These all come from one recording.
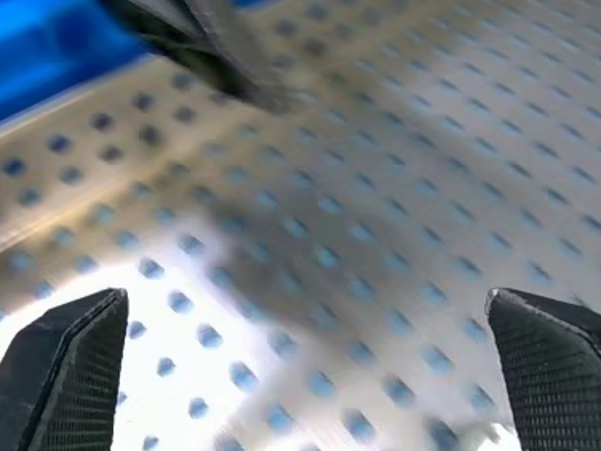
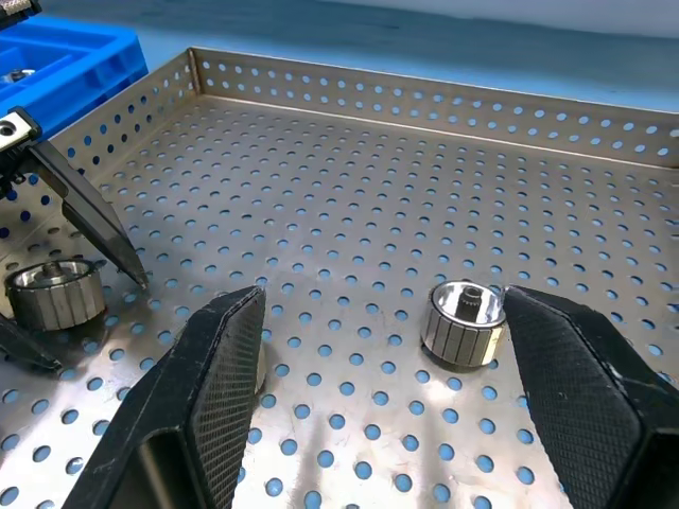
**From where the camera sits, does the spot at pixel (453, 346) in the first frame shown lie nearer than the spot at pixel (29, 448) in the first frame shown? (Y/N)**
N

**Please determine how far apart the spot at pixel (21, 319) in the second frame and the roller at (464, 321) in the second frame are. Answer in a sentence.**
The distance is about 195 mm.

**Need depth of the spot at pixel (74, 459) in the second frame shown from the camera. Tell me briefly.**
Estimated at 162 mm.

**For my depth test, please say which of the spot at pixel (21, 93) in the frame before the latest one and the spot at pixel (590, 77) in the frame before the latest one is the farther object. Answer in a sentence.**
It would be the spot at pixel (590, 77) in the frame before the latest one.

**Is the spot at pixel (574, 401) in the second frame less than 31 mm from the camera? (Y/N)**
N

